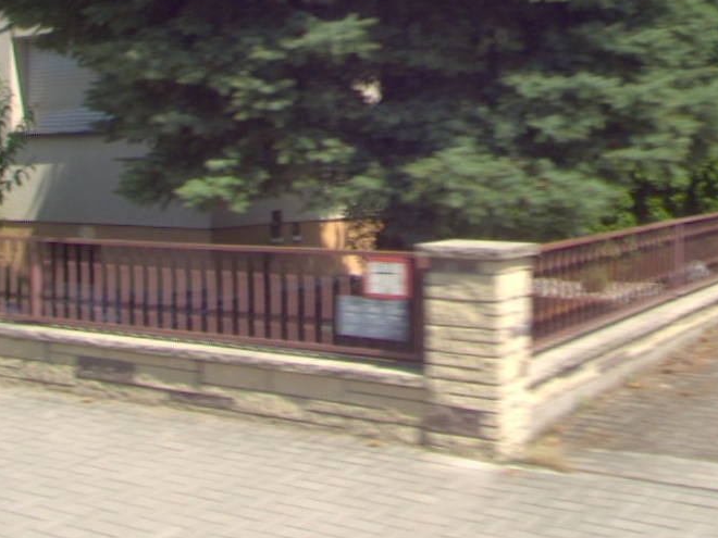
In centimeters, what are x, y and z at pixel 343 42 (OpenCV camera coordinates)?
(-9, -126, 611)

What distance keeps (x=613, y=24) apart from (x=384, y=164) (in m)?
1.91

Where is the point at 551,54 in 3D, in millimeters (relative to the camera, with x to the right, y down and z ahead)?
(1280, -1370, 6963)

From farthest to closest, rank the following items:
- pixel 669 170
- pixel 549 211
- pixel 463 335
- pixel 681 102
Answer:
pixel 669 170 → pixel 681 102 → pixel 549 211 → pixel 463 335

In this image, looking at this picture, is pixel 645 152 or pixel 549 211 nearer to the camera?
pixel 549 211

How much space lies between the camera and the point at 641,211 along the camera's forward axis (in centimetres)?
1300

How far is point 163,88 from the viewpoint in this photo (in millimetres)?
6835

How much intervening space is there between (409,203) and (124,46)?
2.69m

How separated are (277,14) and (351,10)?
0.51 meters

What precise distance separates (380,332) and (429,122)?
1587mm

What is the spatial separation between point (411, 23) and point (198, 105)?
4.77 ft

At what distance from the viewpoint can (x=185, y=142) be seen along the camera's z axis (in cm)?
723

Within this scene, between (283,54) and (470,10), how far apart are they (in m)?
1.31

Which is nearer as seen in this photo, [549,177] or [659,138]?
[549,177]

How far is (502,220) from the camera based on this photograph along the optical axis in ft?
21.0

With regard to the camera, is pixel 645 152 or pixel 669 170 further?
pixel 669 170

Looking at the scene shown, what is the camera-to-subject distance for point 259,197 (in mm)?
6996

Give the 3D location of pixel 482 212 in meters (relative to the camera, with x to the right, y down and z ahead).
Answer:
(0.72, -0.32, 6.20)

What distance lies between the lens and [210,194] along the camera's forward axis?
6.43 m

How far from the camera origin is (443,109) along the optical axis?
22.0 ft

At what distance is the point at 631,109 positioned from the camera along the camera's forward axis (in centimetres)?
680

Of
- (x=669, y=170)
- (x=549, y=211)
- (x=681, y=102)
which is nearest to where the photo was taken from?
(x=549, y=211)

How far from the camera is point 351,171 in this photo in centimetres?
676
